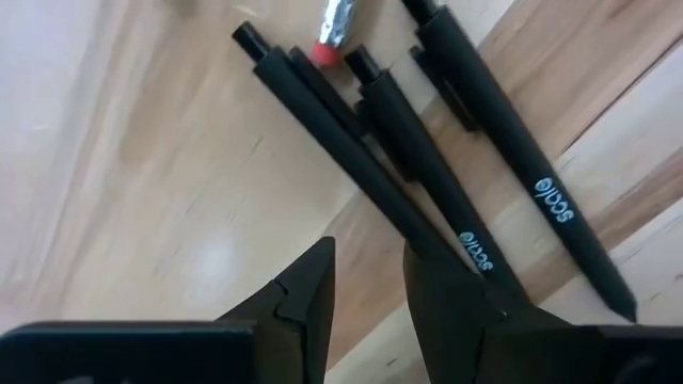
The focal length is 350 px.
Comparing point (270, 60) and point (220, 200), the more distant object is point (220, 200).
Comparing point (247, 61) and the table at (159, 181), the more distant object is the table at (159, 181).
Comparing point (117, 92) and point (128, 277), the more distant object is point (128, 277).
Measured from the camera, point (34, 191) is 0.12 m away.
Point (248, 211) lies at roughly 0.12 m from the camera.
